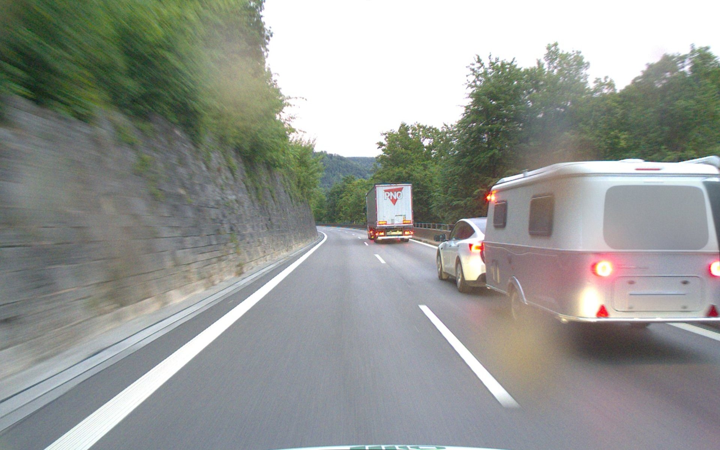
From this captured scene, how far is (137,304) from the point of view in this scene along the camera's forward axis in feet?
31.6

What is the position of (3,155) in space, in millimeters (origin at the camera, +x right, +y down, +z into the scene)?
(-4202, -734, 7021)

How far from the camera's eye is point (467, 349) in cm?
739

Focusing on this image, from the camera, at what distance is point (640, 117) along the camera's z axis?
57383mm

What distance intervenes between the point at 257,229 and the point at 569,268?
61.4 feet

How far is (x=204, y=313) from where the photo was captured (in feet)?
34.5

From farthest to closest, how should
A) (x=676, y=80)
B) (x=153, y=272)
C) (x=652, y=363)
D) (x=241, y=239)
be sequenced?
1. (x=676, y=80)
2. (x=241, y=239)
3. (x=153, y=272)
4. (x=652, y=363)

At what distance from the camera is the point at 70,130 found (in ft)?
29.9

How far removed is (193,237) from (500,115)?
52.5 meters

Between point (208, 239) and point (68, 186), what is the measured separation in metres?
7.20

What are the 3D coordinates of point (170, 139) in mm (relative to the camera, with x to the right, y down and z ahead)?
(-4738, -1895, 14643)

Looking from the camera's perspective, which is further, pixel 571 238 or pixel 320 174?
pixel 320 174

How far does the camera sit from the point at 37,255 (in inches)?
280

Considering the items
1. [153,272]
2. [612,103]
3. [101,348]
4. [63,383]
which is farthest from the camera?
[612,103]

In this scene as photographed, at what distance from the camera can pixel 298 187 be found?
54764 millimetres

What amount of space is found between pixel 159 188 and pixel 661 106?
47433 millimetres

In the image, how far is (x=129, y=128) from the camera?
11.9 meters

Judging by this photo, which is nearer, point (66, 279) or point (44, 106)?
point (66, 279)

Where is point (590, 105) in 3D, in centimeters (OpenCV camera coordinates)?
(2251, -1110, 6064)

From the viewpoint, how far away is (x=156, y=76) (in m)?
13.6

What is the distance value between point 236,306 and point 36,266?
4.70 metres

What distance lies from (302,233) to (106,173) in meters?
36.5
